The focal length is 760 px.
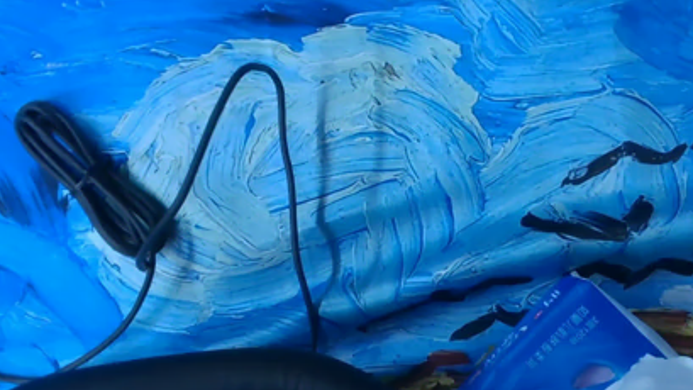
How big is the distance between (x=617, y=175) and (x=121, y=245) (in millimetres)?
271

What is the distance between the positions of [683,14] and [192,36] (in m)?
0.270

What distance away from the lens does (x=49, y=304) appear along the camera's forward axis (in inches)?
16.89

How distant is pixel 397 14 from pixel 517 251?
5.75 inches

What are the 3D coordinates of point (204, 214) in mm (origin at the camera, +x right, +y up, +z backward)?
(-77, -11, -425)

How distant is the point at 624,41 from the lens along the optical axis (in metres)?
0.413

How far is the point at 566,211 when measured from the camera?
1.353 ft

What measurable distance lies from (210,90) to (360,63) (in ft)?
0.272

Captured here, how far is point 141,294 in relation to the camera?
1.364 ft

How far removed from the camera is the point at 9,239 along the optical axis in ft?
1.413

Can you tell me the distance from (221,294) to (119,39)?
0.149 meters

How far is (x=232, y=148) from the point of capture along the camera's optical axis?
425 mm

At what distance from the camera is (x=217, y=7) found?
0.427 m

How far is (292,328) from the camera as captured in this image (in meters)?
0.420

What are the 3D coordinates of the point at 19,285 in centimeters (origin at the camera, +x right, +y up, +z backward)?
(-17.6, -4.9, -43.0)

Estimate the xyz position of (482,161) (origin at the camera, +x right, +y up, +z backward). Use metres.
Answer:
(0.075, 0.018, -0.417)

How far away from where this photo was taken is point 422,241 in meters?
0.418

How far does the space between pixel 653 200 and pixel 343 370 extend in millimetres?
201
